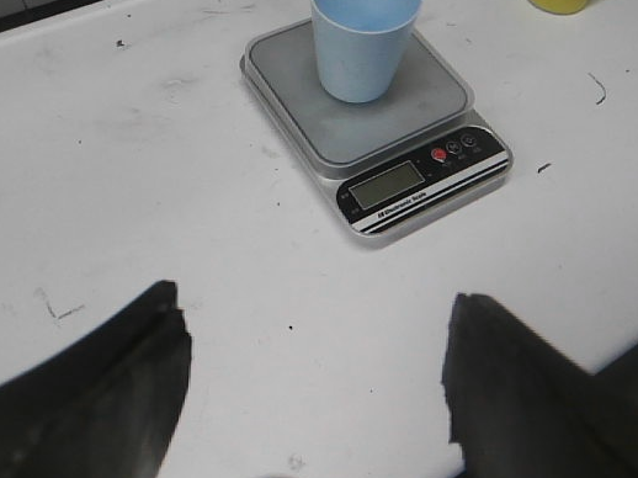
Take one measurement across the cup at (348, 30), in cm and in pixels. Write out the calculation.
Physical span ≈ 6.6 cm
Opposite edges: (313, 30), (411, 30)
Span in the image = 411 - 313 = 98 px
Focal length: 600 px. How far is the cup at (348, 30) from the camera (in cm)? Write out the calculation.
Distance from the camera = focal length × physical span / span in the image = 600 × 6.6 / 98 = 40.4 cm
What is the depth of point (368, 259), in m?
0.429
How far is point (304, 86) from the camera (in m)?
0.466
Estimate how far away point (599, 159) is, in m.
0.493
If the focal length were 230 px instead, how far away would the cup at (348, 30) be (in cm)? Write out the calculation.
Distance from the camera = focal length × physical span / span in the image = 230 × 6.6 / 98 = 15.5 cm
